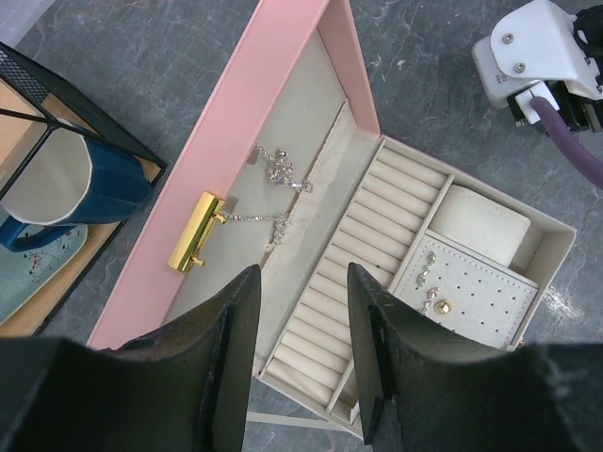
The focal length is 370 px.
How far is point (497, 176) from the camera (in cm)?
36.7
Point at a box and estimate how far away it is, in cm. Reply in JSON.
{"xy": [308, 103], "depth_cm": 20.9}
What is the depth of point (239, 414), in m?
0.102
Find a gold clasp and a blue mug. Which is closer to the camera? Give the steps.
Gold clasp: pixel (208, 211), depth ≈ 13.9 cm
Blue mug: pixel (104, 190), depth ≈ 29.4 cm
Comparison: 13.9 < 29.4
Closer to the camera: gold clasp
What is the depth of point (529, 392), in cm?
3.4
